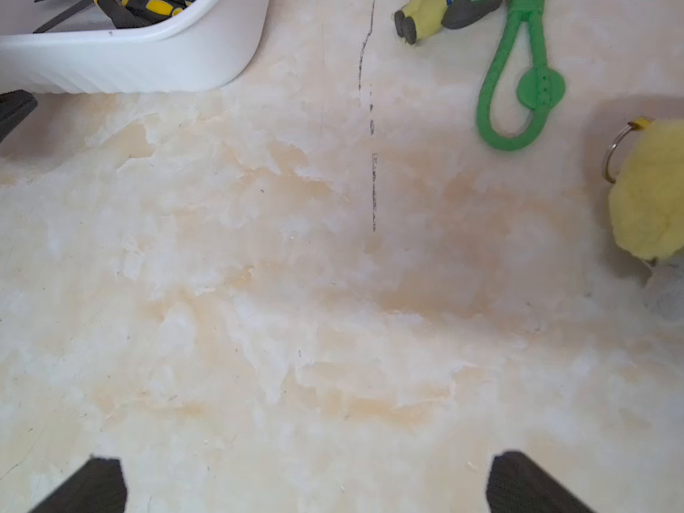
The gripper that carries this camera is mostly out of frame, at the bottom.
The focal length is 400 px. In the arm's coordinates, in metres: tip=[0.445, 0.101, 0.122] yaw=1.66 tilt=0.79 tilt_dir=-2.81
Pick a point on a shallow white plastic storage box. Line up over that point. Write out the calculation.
Shallow white plastic storage box: at (188, 53)
Spot straight below the gripper: (354, 439)
Offset right in the image ~ -0.079 m
Offset up in the image ~ 0.186 m
Image right, in the arm's axes = (cos(yaw), sin(yaw)) = (cos(1.66), sin(1.66)) = (-0.089, 0.996)
Image up, in the arm's axes = (-sin(yaw), cos(yaw)) = (-0.996, -0.089)
Move = offset right * image right + offset up * image up = -0.079 * (-0.089, 0.996) + 0.186 * (-0.996, -0.089) = (-0.178, -0.095) m
New position = tip + move = (0.445, 0.101) + (-0.178, -0.095) = (0.267, 0.006) m
Distance to move = sqrt((-0.178)**2 + (-0.095)**2) = 0.202 m
Lined up before moving (within 0.02 m)? 0.202 >= 0.02, so no
